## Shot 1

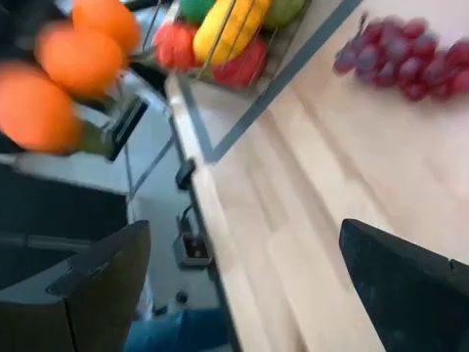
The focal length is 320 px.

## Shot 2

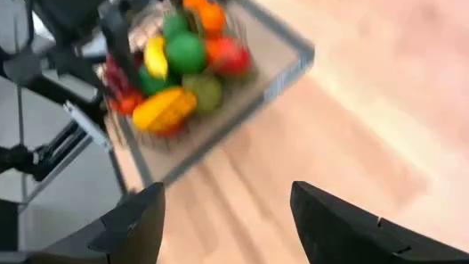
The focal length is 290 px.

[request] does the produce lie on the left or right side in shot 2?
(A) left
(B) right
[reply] (A) left
